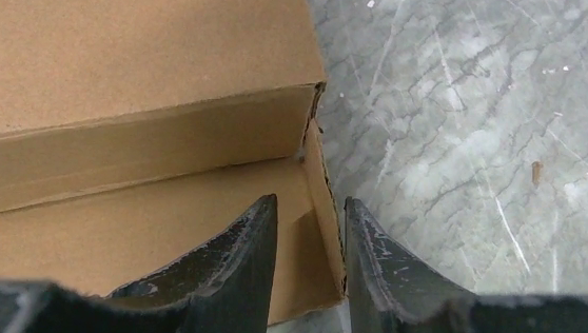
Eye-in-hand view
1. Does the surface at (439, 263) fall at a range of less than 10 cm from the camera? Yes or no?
no
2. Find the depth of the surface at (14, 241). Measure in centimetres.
16.7 cm from the camera.
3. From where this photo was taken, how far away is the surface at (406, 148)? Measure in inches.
Estimated at 7.3 in.
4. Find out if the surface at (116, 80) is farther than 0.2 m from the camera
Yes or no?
no
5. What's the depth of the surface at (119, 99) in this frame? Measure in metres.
Somewhere near 0.120 m.
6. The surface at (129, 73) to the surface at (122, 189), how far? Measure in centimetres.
I'd say 6.4 cm.
